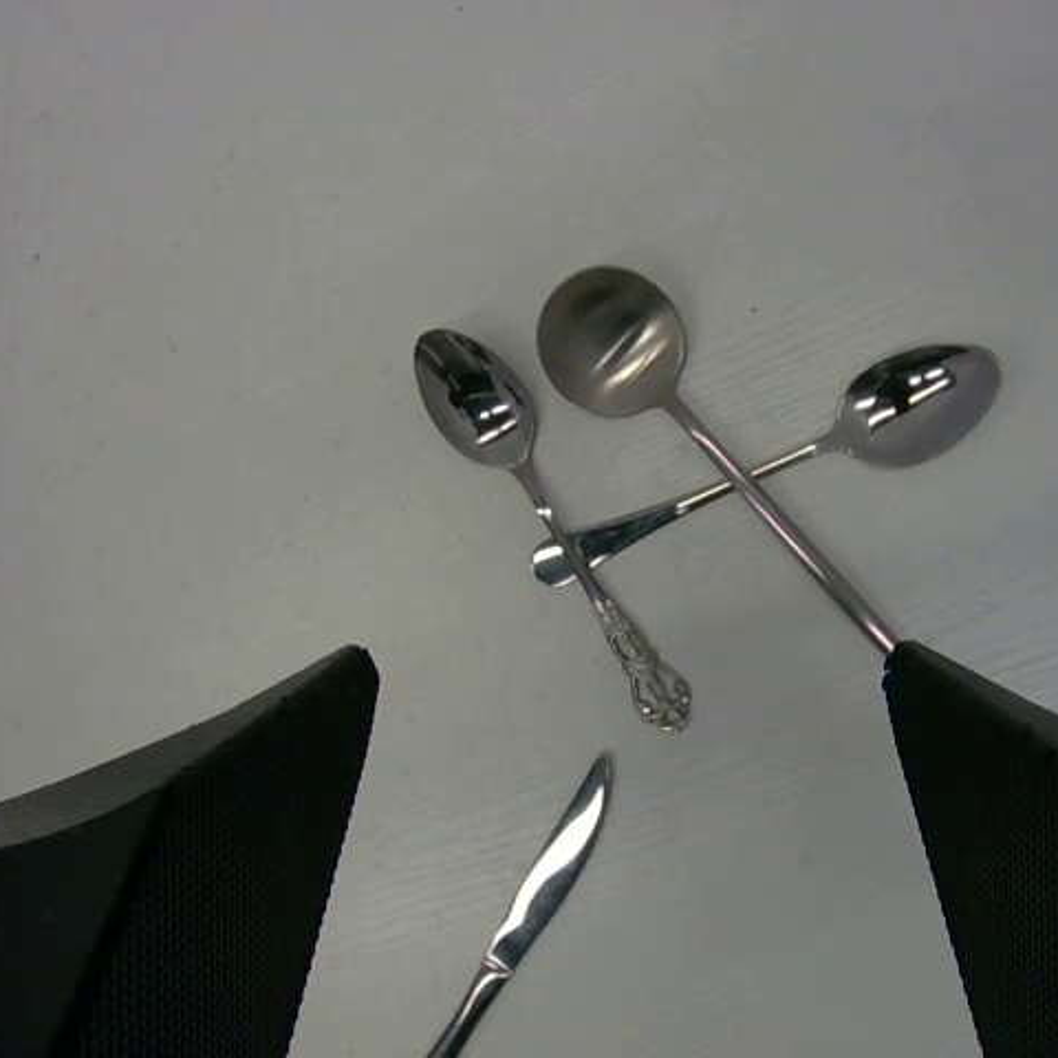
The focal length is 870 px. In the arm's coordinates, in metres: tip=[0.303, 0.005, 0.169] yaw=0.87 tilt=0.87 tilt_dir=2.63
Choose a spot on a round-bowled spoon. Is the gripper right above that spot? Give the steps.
Round-bowled spoon: at (609, 325)
Going straight down, the gripper lands at: (730, 583)
Gap right in the image ≈ -0.037 m
Gap up in the image ≈ 0.086 m
Image right, in the arm's axes = (cos(yaw), sin(yaw)) = (cos(0.87), sin(0.87)) = (0.645, 0.764)
Image up, in the arm's axes = (-sin(yaw), cos(yaw)) = (-0.764, 0.645)
Move = gap right × image right + gap up × image up = -0.037 × (0.645, 0.764) + 0.086 × (-0.764, 0.645) = (-0.090, 0.027) m
Target = tip + move = (0.303, 0.005) + (-0.090, 0.027) = (0.213, 0.032) m
Length of the move = √((-0.090)² + 0.027²) = 0.094 m
Lined up (within 0.02 m)? 0.094 ≥ 0.02, so no
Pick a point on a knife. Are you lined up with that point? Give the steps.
Knife: at (549, 880)
Going straight down, the gripper lands at: (730, 583)
Gap right in the image ≈ -0.066 m
Gap up in the image ≈ -0.112 m
Image right, in the arm's axes = (cos(yaw), sin(yaw)) = (cos(0.87), sin(0.87)) = (0.645, 0.764)
Image up, in the arm's axes = (-sin(yaw), cos(yaw)) = (-0.764, 0.645)
Move = gap right × image right + gap up × image up = -0.066 × (0.645, 0.764) + (-0.112) × (-0.764, 0.645) = (0.043, -0.123) m
Target = tip + move = (0.303, 0.005) + (0.043, -0.123) = (0.346, -0.118) m
Length of the move = √(0.043² + (-0.123)²) = 0.130 m
Lined up (within 0.02 m)? 0.130 ≥ 0.02, so no
